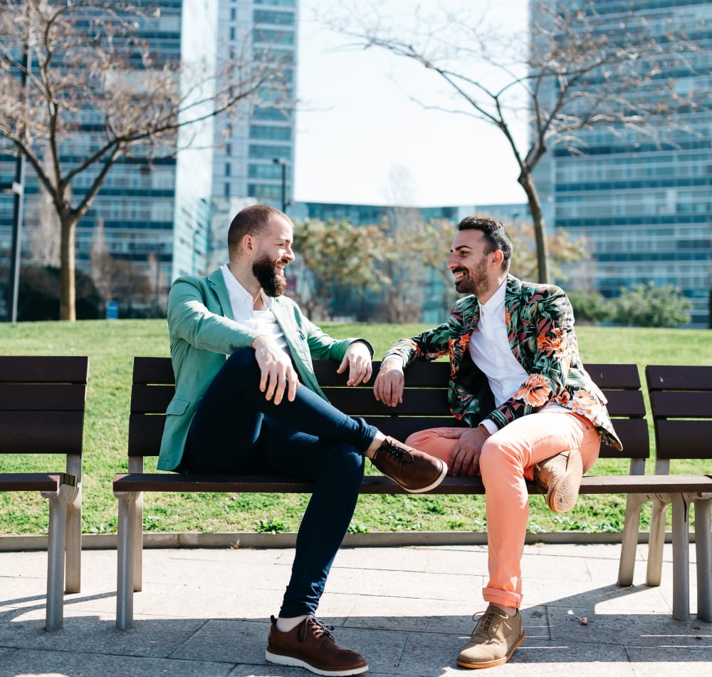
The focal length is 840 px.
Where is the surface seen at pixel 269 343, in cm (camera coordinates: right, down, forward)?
(-34, 2, 332)

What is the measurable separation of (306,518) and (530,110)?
604 inches

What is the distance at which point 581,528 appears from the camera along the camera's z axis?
5383 mm

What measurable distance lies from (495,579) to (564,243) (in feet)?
139

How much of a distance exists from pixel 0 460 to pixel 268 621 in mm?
3489

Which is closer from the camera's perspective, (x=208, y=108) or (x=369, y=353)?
(x=369, y=353)

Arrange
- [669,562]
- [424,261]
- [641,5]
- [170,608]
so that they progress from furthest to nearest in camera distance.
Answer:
1. [424,261]
2. [641,5]
3. [669,562]
4. [170,608]

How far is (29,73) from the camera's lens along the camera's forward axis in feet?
54.6

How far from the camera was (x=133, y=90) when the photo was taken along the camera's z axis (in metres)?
19.5

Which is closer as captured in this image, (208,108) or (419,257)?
(208,108)

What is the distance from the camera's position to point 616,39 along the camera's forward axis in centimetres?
1861

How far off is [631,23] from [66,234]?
42.6ft

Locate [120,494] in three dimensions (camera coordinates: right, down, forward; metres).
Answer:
(-0.98, 0.65, 3.49)

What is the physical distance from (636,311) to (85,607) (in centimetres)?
4915

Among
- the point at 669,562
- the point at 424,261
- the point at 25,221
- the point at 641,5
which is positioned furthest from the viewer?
the point at 25,221

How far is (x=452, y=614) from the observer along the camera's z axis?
3834 mm

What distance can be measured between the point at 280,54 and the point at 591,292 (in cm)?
5971

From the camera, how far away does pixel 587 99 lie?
66.3ft

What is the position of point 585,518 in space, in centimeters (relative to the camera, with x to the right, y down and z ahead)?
(153, 120, 557)

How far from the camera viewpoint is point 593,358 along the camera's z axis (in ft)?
34.9

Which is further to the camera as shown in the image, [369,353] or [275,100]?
[275,100]

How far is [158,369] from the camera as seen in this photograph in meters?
4.18

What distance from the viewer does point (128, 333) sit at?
42.1 ft
